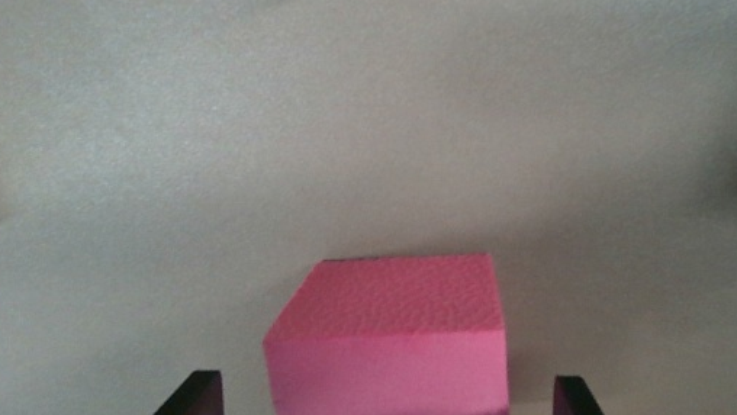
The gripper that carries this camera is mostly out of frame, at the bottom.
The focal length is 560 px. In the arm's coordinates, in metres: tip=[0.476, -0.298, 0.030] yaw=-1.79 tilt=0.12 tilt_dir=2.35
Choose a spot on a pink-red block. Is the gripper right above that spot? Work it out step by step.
Pink-red block: pixel (388, 388)
Where the gripper would land: (388, 404)
Error right in the picture ≈ 0.005 m
Error up in the picture ≈ 0.021 m
Picture right, in the arm's axes = (cos(yaw), sin(yaw)) = (cos(-1.79), sin(-1.79)) = (-0.217, -0.976)
Picture up, in the arm's axes = (-sin(yaw), cos(yaw)) = (0.976, -0.217)
Move = error right × picture right + error up × picture up = 0.005 × (-0.217, -0.976) + 0.021 × (0.976, -0.217) = (0.019, -0.009) m
Goal = tip + move = (0.476, -0.298) + (0.019, -0.009) = (0.495, -0.307) m
Length of the move = √(0.019² + (-0.009)²) = 0.021 m
Lined up (within 0.02 m)? 0.021 ≥ 0.02, so no
